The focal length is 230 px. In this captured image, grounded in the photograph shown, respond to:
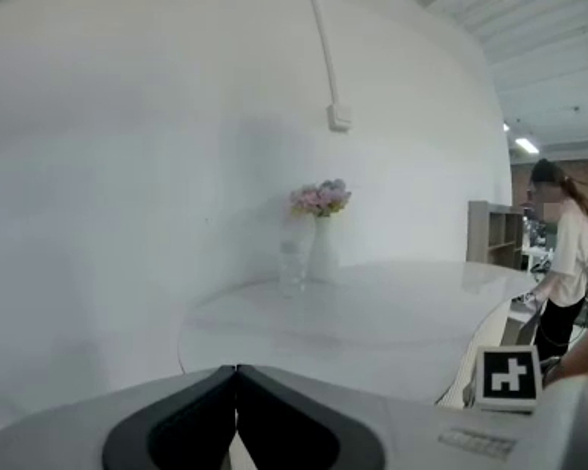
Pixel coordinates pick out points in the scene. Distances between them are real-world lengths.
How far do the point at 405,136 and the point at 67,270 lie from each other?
1.464m

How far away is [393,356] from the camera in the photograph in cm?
33.0

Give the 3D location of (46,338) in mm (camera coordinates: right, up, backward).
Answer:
(-796, -338, -440)

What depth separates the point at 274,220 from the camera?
30.70 inches

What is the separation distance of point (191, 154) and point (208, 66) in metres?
0.339

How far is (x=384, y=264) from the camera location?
957mm

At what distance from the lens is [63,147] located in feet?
1.553

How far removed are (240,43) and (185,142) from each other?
1.502 feet

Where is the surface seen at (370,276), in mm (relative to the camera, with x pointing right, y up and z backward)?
(260, -138, -779)

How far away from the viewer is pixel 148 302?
0.601 meters

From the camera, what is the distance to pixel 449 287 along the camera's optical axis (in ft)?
2.106

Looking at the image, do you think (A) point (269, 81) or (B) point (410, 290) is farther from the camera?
(A) point (269, 81)

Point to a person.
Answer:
(564, 267)

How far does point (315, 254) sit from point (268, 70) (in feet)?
2.242

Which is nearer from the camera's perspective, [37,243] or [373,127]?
[37,243]

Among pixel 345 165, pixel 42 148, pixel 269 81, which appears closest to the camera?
pixel 42 148

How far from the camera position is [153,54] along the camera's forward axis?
1.923ft

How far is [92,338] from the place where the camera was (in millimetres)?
515
